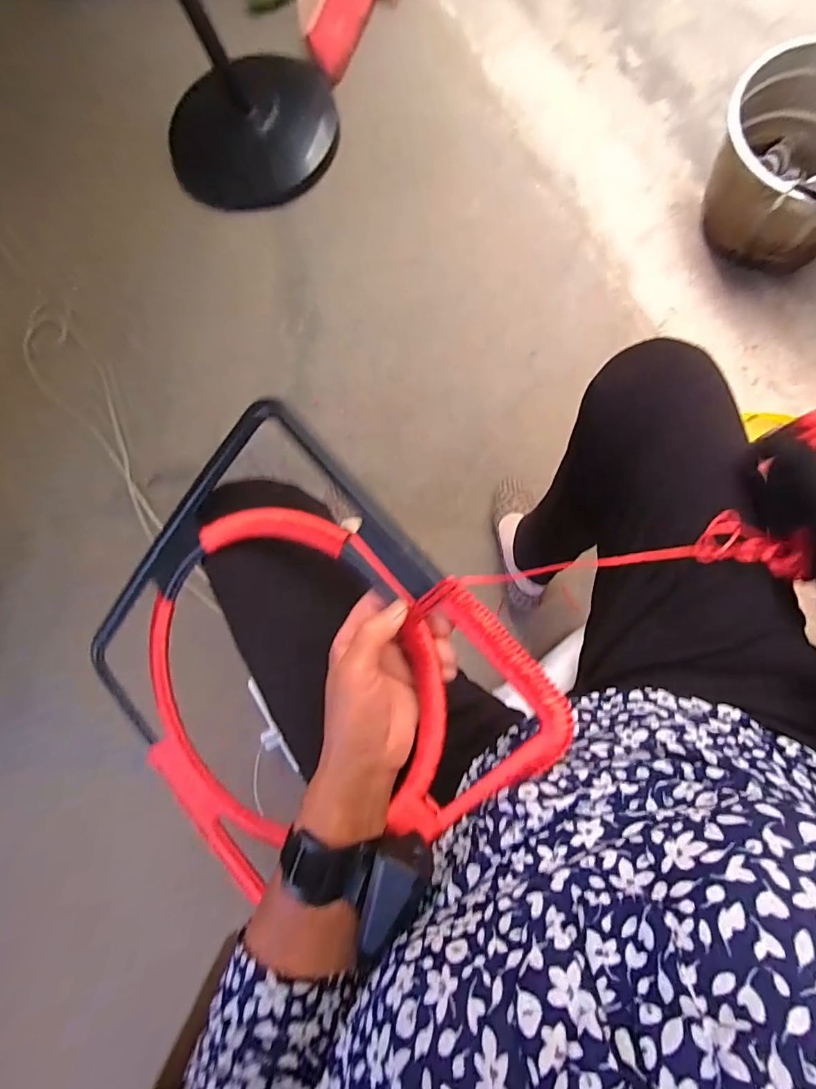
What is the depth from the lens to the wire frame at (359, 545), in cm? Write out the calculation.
Opposite edges: (223, 439), (549, 769)
Actual span across the view ≈ 36.7 cm
Span in pixels = √((549 - 223)² + (769 - 439)²) = 464 px
Focal length ≈ 460 px
Distance = focal length · actual span / span in pixels = 460 · 36.7 / 464 = 36.4 cm
